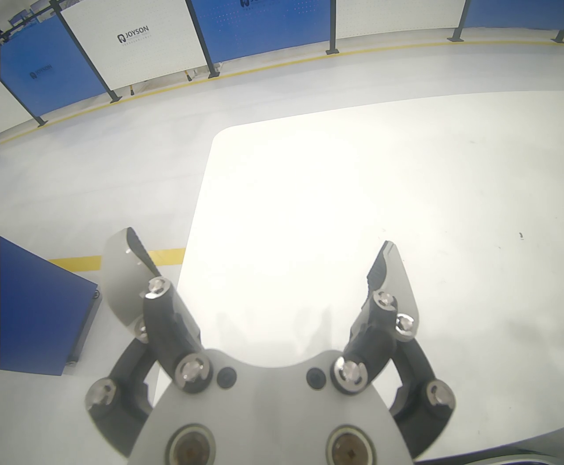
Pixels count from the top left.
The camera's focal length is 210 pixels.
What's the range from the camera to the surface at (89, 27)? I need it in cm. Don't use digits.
Two hundred thirty centimetres
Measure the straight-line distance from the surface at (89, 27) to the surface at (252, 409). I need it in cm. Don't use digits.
Four hundred fourteen centimetres
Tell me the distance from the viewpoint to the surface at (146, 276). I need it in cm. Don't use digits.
Nine centimetres
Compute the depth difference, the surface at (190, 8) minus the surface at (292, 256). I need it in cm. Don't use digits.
One hundred ninety-two centimetres
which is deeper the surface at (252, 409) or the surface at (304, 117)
The surface at (304, 117)
